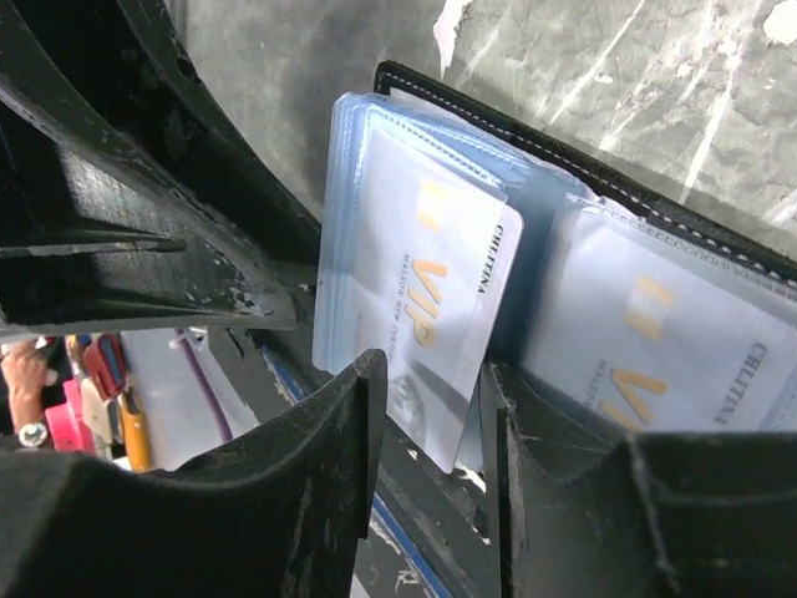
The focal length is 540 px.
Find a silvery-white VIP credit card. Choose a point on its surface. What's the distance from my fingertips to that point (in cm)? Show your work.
Where the fingertips would meet: at (432, 364), depth ≈ 14.9 cm
Silvery-white VIP credit card: at (679, 345), depth ≈ 10.3 cm
Forward = object depth - fingertip depth = 10.3 - 14.9 = -4.6 cm
Right of the fingertips ≈ 4.9 cm
Down from the fingertips ≈ -0.9 cm
Straight-line distance = sqrt(forward^2 + right^2 + down^2) = sqrt((-4.6)^2 + 4.9^2 + (-0.9)^2) = 6.8 cm
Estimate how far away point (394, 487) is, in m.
0.220
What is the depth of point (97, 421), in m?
0.870
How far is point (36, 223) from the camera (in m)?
0.144
